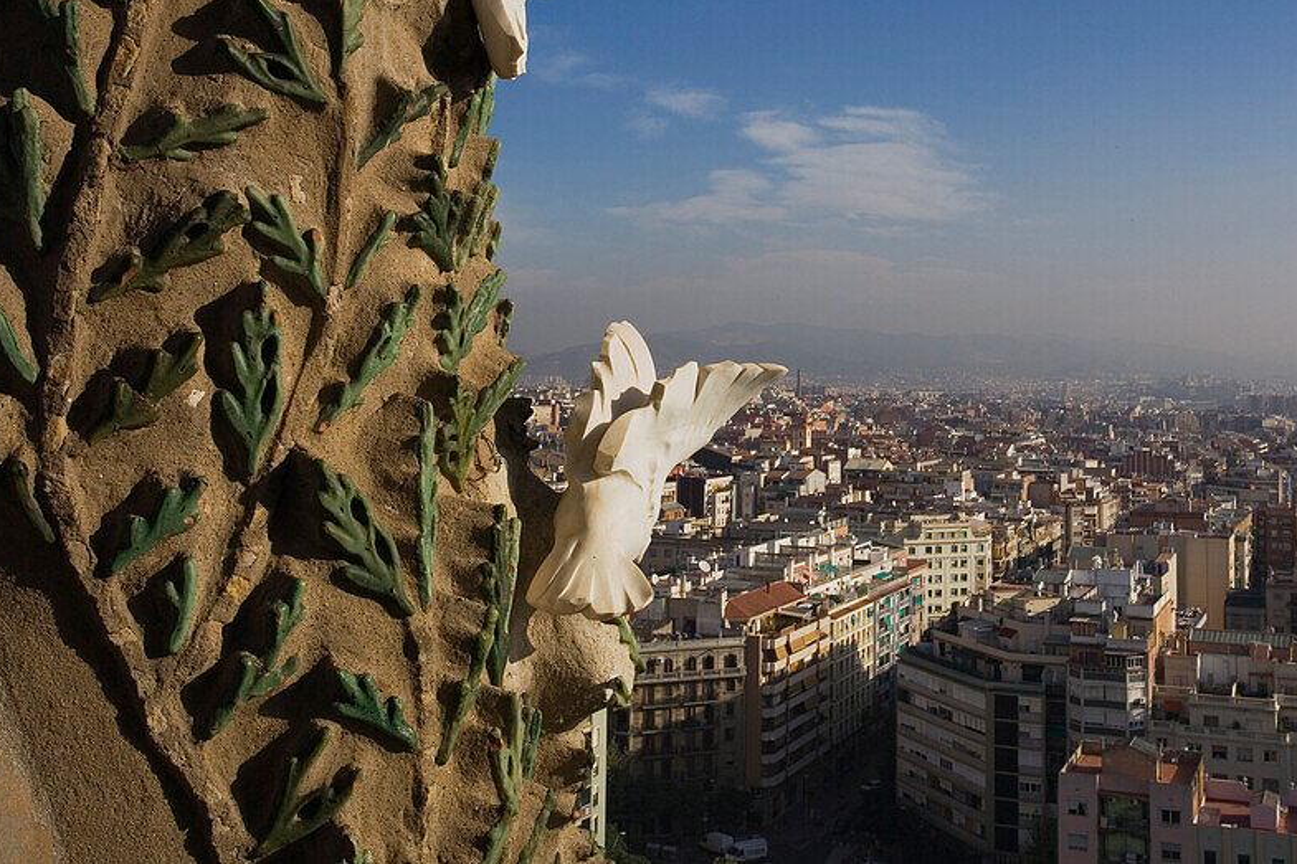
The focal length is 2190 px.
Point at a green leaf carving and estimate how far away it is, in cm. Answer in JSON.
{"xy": [427, 501], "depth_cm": 493.2}
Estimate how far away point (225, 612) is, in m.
4.65
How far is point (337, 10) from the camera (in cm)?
493.7
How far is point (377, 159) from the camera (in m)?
5.03
